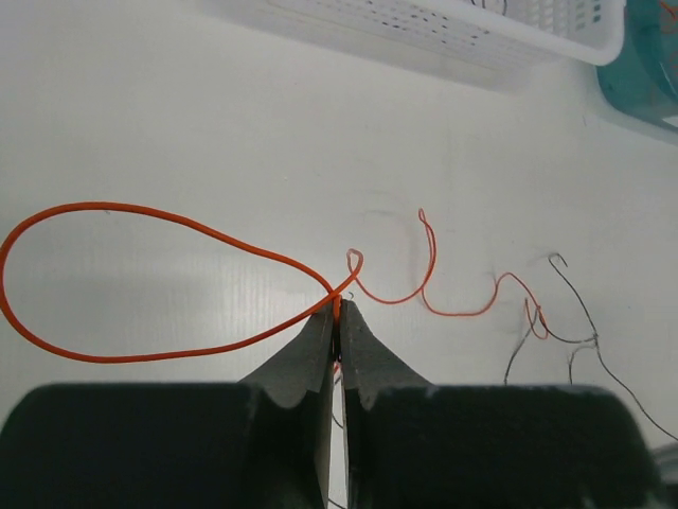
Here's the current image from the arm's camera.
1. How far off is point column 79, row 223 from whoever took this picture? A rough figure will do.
Approx. 28 cm.
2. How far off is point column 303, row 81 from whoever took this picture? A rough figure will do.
Approx. 36 cm.
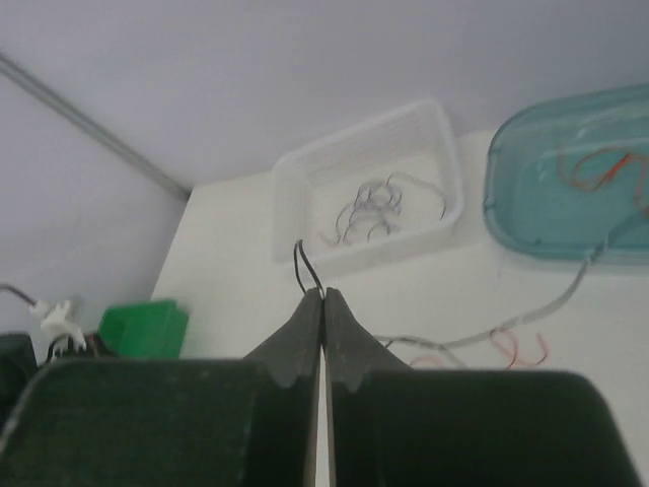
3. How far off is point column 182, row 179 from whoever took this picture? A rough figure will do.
Approx. 110 cm.
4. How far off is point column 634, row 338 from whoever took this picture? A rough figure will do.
Approx. 48 cm.
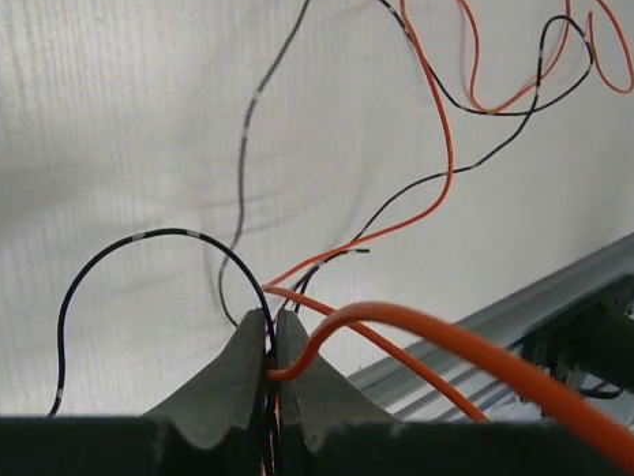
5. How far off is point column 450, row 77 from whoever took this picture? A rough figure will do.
Approx. 29 cm.
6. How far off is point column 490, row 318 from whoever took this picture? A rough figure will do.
Approx. 41 cm.
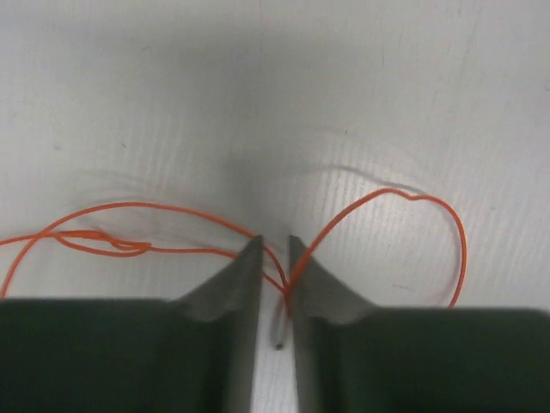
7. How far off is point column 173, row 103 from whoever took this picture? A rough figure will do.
Approx. 15 cm.
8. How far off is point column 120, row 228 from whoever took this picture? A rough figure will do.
Approx. 16 cm.
